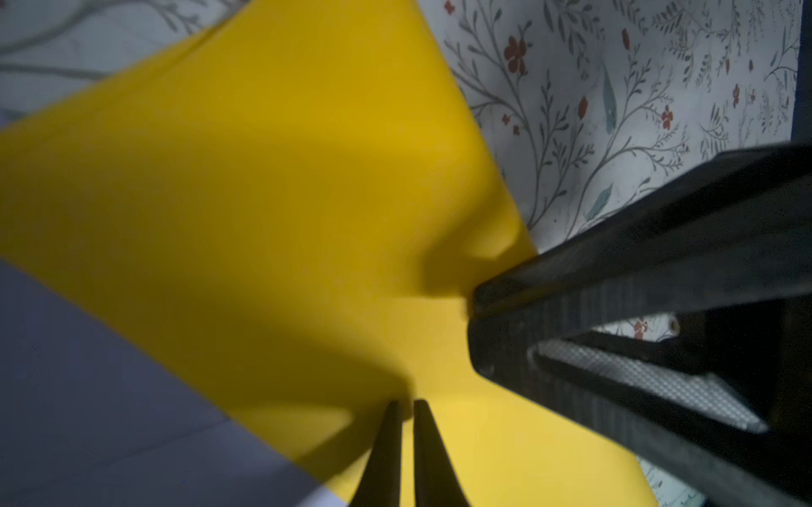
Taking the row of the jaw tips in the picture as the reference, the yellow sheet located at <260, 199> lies above it.
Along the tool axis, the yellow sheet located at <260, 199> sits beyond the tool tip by 0.2 inches.
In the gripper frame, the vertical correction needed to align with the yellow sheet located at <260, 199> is 2.6 inches up.
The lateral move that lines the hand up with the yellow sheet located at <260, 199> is 1.4 inches left.
